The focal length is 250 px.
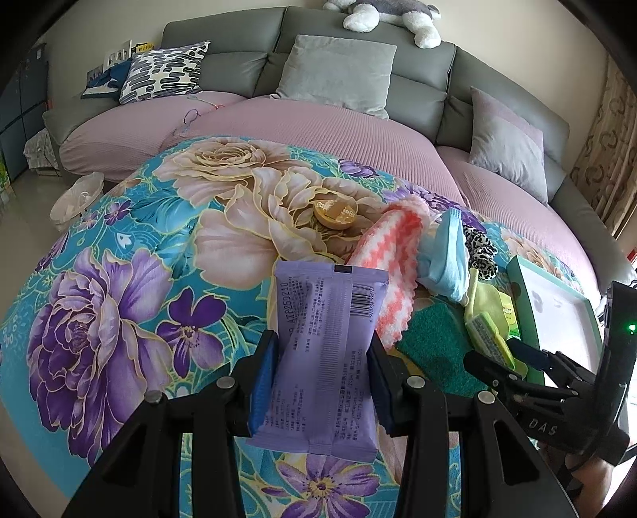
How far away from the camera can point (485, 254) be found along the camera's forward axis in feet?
0.80

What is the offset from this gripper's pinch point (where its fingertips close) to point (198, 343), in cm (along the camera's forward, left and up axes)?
(3.9, 9.2, -1.9)

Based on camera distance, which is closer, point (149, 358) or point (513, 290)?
point (149, 358)

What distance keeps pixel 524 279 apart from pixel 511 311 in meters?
0.07

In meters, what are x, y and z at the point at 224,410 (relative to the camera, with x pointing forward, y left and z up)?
(0.062, 0.028, -0.041)

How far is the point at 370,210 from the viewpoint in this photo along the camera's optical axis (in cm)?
32.0

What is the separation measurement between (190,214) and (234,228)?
0.192 ft

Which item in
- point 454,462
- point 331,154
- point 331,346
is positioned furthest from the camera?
point 331,154

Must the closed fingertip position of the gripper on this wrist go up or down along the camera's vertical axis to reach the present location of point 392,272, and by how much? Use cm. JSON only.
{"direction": "up", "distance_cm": 3.6}

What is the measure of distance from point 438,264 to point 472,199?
0.48m

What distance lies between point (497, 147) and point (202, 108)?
1.00m

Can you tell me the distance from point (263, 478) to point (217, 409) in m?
0.11

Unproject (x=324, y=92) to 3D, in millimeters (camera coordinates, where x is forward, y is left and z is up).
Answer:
(645, -22, 599)

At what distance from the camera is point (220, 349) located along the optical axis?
6.73 inches

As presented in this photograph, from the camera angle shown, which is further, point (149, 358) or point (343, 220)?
point (343, 220)

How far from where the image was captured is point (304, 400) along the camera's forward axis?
9.0cm

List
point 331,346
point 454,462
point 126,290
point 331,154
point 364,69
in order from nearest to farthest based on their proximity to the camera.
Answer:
point 331,346
point 454,462
point 126,290
point 331,154
point 364,69

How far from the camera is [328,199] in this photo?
0.32 meters

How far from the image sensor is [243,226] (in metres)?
0.25

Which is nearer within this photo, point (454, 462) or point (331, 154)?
point (454, 462)

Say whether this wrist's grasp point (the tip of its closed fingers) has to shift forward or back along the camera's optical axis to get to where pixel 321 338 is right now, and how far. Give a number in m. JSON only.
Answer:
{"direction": "back", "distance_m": 0.027}

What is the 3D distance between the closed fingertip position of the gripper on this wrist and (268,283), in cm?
10.4

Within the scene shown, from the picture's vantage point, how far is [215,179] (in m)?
0.29

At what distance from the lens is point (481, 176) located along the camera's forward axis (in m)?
0.58

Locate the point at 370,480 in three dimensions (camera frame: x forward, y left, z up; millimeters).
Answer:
(126, -38, -147)

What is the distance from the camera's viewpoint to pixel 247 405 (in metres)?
0.07

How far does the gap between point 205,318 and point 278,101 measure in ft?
2.42
